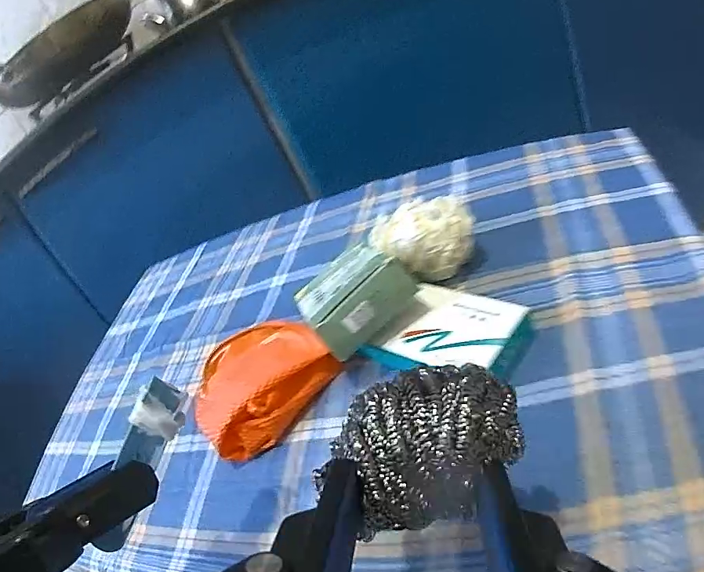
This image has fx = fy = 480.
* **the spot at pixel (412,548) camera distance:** 17.9 cm
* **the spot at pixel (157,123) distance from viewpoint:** 58.8 cm
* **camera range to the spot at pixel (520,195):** 34.6 cm
